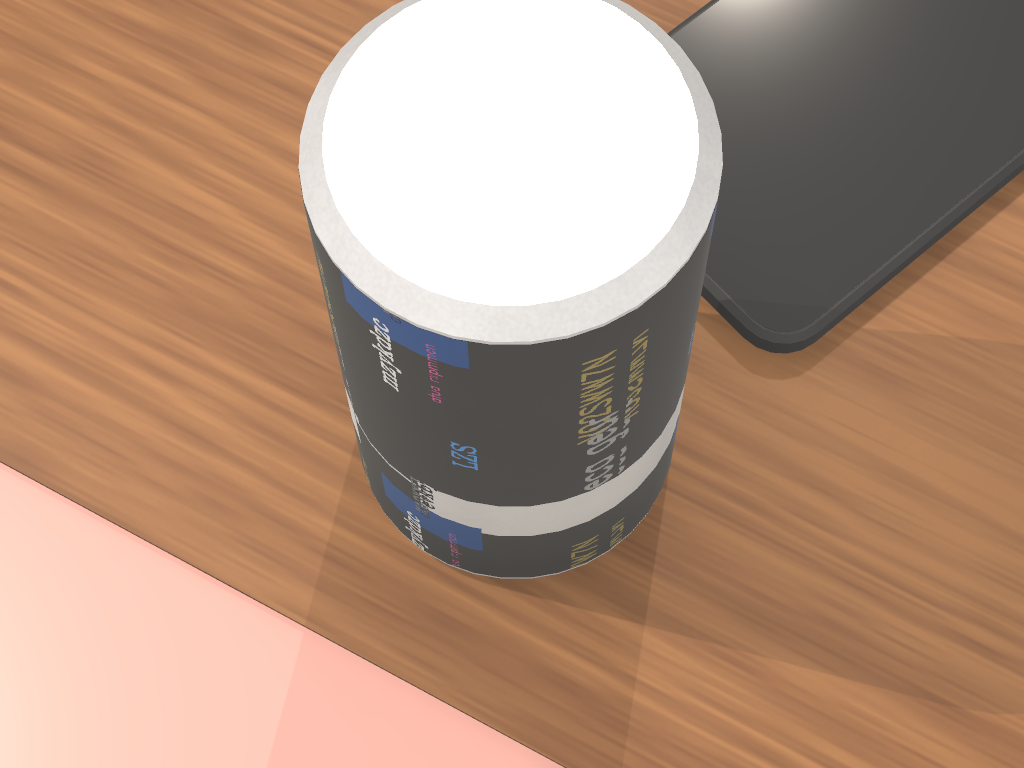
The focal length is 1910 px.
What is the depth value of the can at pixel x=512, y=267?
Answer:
28.5 cm
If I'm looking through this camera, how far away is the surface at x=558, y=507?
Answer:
35.2 cm
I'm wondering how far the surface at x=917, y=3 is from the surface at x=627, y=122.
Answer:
16.9 cm
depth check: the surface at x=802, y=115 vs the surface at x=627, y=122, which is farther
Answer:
The surface at x=802, y=115
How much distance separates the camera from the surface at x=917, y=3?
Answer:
43.9 cm
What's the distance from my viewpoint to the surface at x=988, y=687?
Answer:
38.3 cm
